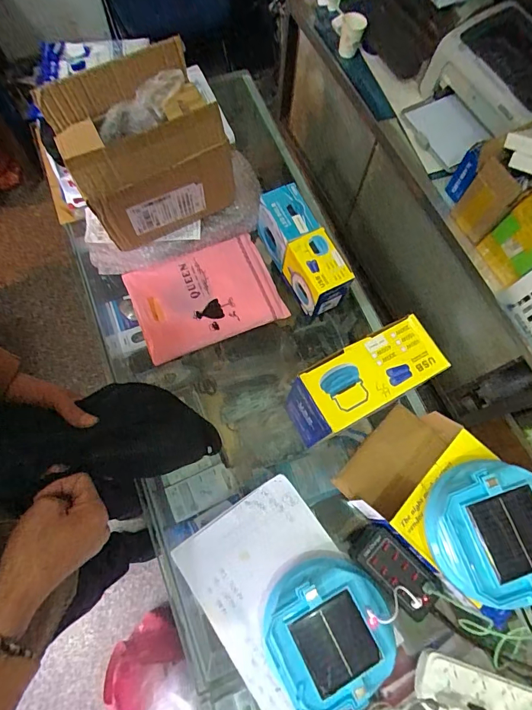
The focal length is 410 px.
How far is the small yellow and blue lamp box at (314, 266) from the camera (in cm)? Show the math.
Opposite edges: (297, 238), (335, 306)
Actual span ≈ 13.7 cm
Span in the image = √((335 − 297)² + (306 − 238)²) = 78 px
Distance from the camera = focal length × actual span ÷ span in the image = 410 × 13.7 ÷ 78 = 72.0 cm
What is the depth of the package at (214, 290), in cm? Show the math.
Opposite edges: (137, 321), (269, 271)
Actual span ≈ 26.0 cm
Span in the image = √((269 − 137)² + (321 − 271)²) = 141 px
Distance from the camera = focal length × actual span ÷ span in the image = 410 × 26.0 ÷ 141 = 75.6 cm
